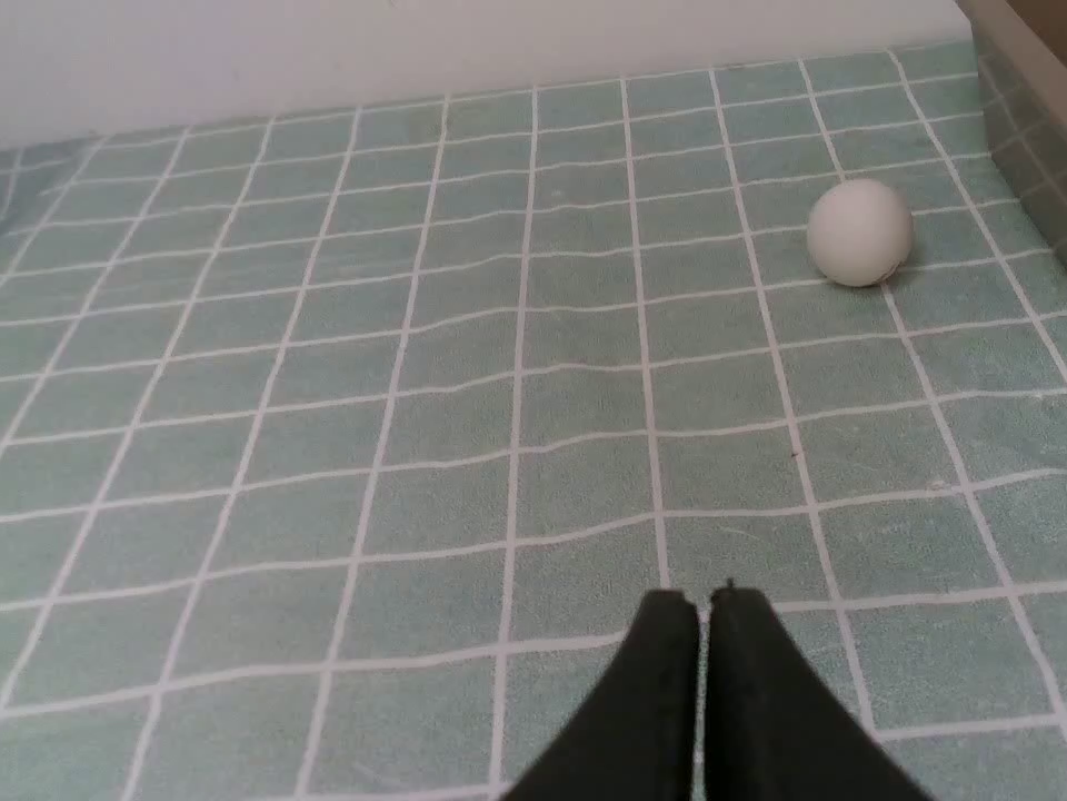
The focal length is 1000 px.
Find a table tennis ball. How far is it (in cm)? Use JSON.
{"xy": [860, 233], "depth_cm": 36.7}
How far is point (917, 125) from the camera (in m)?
0.478
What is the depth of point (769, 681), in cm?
9.2
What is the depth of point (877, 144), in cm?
46.8
